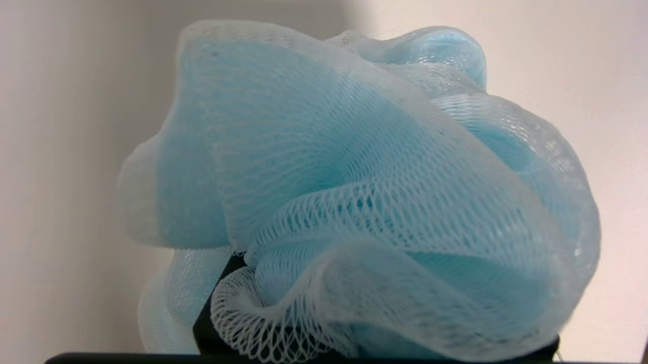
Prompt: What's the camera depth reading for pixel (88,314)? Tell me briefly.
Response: Roughly 19.8 centimetres from the viewpoint.

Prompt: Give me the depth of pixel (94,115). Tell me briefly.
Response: About 17.4 centimetres from the camera.

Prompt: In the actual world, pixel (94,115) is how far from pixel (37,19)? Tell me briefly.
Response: They're about 5.0 centimetres apart.

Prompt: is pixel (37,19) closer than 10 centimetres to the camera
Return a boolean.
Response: False

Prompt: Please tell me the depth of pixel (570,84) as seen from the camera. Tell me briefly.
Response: Close to 20.7 centimetres.

